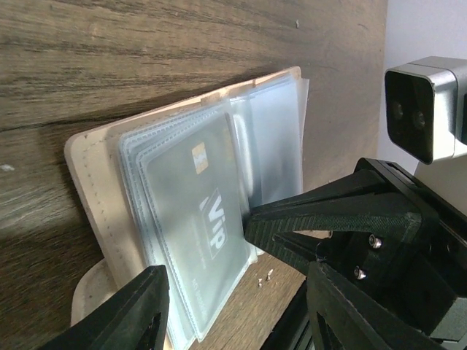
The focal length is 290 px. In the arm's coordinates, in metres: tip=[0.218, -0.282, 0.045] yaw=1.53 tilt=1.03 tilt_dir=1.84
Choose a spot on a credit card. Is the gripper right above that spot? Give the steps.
Credit card: pixel (208, 219)
Where the gripper would land: (179, 262)
Gap right in the image ≈ 0.018 m
Gap up in the image ≈ 0.013 m
Image right, in the arm's axes = (cos(yaw), sin(yaw)) = (cos(1.53), sin(1.53)) = (0.041, 0.999)
Image up, in the arm's axes = (-sin(yaw), cos(yaw)) = (-0.999, 0.041)
Move = gap right × image right + gap up × image up = 0.018 × (0.041, 0.999) + 0.013 × (-0.999, 0.041) = (-0.012, 0.019) m
New position = tip + move = (0.218, -0.282) + (-0.012, 0.019) = (0.206, -0.263) m
Length of the move = √((-0.012)² + 0.019²) = 0.022 m
Lined up (within 0.02 m)? 0.022 ≥ 0.02, so no
